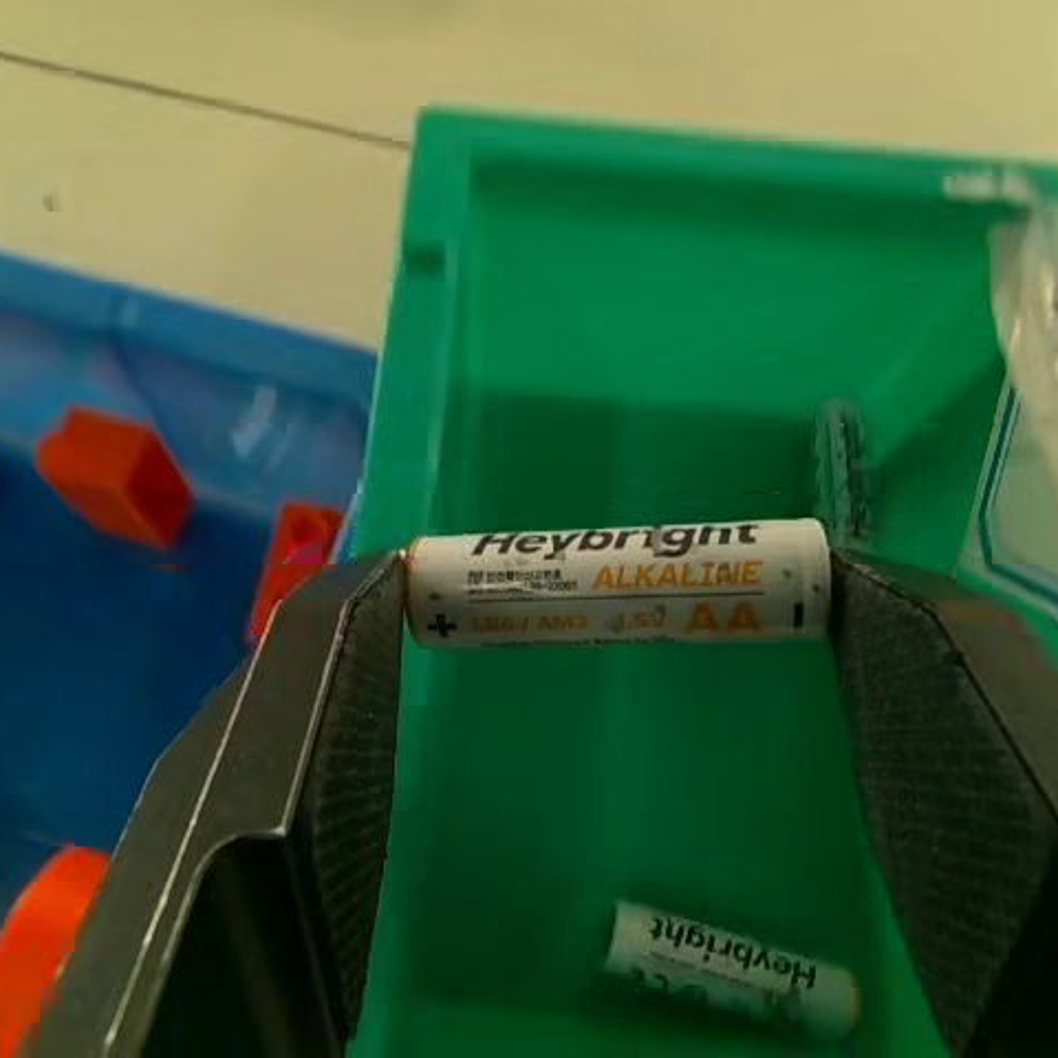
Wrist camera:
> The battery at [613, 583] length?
4.6 centimeters
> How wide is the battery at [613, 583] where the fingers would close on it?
1.3 centimeters
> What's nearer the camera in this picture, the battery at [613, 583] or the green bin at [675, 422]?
The battery
